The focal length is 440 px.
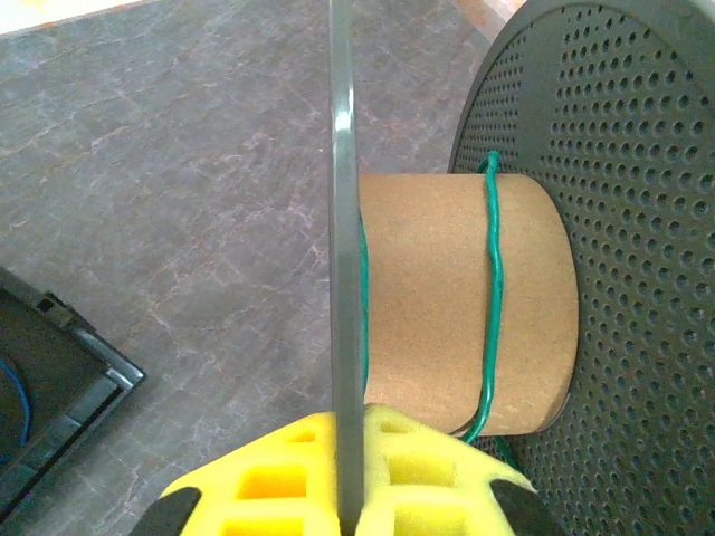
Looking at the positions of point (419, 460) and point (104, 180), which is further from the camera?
point (104, 180)

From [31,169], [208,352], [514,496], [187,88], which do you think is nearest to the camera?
[514,496]

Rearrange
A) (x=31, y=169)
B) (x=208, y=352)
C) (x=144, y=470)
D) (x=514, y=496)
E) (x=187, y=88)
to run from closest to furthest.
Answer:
(x=514, y=496)
(x=144, y=470)
(x=208, y=352)
(x=31, y=169)
(x=187, y=88)

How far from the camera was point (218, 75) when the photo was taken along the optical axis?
1.470 feet

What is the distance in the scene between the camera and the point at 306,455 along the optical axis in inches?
2.86

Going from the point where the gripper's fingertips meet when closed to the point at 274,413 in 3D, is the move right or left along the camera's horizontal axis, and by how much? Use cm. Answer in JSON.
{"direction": "left", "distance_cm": 5.9}

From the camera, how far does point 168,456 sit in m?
0.298

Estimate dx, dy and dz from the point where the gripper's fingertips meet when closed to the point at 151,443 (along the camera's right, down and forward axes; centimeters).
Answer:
(-13.9, 8.5, 20.6)

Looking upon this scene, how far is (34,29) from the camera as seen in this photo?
16.82 inches

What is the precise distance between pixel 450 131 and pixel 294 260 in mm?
235

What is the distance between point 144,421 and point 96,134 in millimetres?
258

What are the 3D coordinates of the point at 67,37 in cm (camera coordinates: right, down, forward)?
(-28.2, -23.0, 43.1)

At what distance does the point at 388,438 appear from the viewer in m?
0.076

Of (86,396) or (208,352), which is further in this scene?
(208,352)

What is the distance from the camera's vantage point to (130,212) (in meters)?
0.367

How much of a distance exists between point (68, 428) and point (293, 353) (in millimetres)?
152

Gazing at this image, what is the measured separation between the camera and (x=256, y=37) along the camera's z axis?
48.1cm

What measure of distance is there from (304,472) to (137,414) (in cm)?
28.2

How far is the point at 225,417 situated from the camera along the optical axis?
0.316 meters

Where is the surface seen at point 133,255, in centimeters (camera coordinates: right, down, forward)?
(-17.6, -1.1, 35.2)

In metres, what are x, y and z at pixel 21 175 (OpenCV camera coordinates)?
(-0.275, -0.078, 0.362)

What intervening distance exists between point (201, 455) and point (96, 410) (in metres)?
0.075

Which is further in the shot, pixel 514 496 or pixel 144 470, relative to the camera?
pixel 144 470

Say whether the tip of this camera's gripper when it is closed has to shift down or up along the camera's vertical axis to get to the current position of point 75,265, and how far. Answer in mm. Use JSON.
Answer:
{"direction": "up", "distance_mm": 38}

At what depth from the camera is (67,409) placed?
0.260 metres

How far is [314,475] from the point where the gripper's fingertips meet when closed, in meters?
0.027

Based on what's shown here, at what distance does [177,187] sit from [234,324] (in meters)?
0.137
